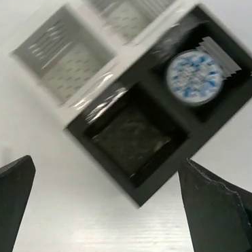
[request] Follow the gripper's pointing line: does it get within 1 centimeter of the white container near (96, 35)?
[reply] nope
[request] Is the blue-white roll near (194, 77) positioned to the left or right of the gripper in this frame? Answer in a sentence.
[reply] The lateral correction needed for the blue-white roll near (194, 77) is to the right.
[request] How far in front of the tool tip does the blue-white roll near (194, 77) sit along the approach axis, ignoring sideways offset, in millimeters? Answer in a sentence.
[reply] The gripper's remaining advance to be level with the blue-white roll near (194, 77) is 139 millimeters.
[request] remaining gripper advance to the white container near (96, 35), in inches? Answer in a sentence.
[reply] Looking down the gripper's axis, the fingertips are behind the white container near (96, 35) by 6.5 inches.
